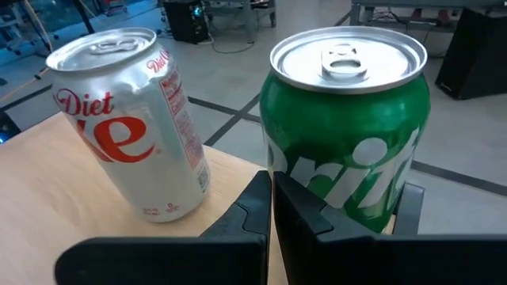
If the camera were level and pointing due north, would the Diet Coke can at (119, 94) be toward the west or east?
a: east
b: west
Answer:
b
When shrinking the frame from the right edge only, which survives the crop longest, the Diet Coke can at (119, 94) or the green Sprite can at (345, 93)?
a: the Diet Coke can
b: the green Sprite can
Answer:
a
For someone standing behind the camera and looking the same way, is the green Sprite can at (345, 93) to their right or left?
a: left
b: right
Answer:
b
